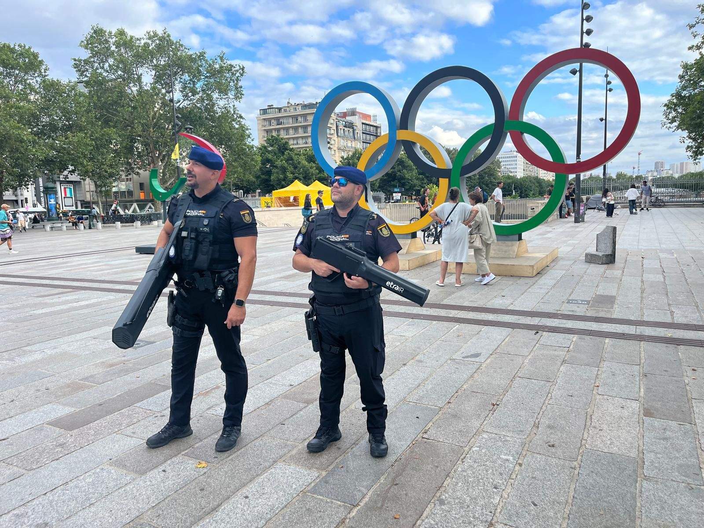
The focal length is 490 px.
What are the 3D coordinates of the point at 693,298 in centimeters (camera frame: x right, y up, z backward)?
(489, -50, -707)

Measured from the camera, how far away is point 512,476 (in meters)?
2.86

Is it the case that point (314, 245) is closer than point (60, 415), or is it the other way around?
point (314, 245)

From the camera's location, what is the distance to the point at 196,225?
3.17 metres

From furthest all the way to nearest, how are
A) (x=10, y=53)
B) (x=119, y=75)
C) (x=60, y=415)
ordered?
(x=119, y=75)
(x=10, y=53)
(x=60, y=415)

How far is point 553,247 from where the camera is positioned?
13.2 meters

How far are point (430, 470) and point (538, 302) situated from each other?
190 inches

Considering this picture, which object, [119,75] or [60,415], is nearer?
[60,415]

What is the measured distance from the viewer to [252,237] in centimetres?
321

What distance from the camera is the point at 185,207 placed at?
10.7ft

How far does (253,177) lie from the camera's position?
4875cm

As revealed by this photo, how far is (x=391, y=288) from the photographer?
2908 mm

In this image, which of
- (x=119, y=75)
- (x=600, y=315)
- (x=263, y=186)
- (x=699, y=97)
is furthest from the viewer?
(x=263, y=186)

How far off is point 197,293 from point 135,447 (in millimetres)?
1135

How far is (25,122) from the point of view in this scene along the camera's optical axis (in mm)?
31766

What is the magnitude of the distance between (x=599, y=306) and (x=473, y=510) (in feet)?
16.8

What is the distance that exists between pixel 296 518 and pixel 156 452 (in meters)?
1.23

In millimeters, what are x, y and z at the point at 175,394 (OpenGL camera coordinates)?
(-1208, -892, -3379)

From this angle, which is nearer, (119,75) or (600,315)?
(600,315)

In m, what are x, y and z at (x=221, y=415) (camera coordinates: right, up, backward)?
(-1.00, -1.16, -3.79)

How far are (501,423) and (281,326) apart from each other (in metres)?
3.40

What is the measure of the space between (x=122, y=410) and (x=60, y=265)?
1081 centimetres

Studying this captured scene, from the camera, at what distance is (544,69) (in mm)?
9516
